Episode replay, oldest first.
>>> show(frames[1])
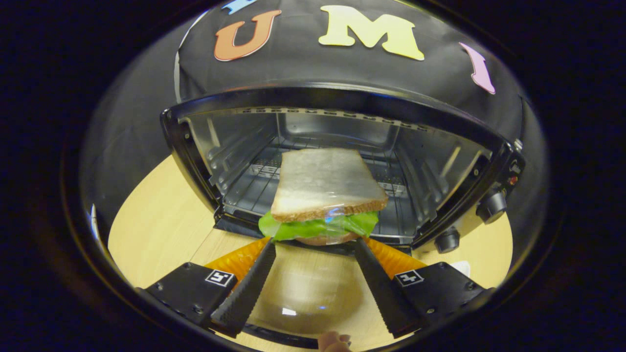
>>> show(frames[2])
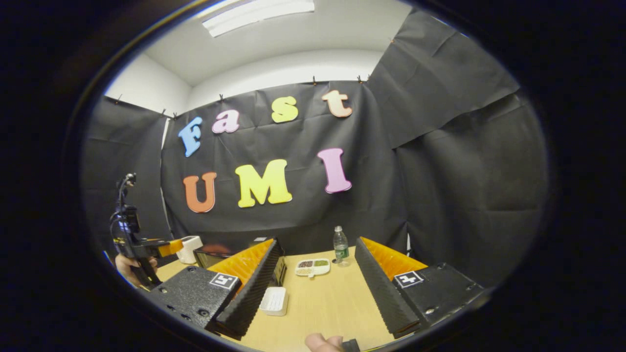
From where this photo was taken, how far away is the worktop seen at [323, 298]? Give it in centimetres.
37.7 centimetres.
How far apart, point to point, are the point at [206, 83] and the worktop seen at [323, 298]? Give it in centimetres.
225.5 centimetres.
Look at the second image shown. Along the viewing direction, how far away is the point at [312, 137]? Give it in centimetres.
101.3 centimetres.
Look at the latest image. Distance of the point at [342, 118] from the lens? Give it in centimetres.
103.9 centimetres.
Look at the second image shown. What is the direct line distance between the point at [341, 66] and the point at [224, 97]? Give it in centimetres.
117.8 centimetres.
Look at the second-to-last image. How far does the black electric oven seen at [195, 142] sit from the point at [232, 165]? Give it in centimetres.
7.6 centimetres.
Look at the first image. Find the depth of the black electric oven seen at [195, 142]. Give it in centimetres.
12.5 centimetres.
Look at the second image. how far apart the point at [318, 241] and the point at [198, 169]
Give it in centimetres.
101.5 centimetres.
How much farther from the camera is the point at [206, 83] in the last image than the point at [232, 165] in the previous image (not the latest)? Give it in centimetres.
95.4 centimetres.
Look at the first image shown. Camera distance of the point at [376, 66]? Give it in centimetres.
34.5 centimetres.
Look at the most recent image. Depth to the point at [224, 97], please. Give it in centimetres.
108.7 centimetres.
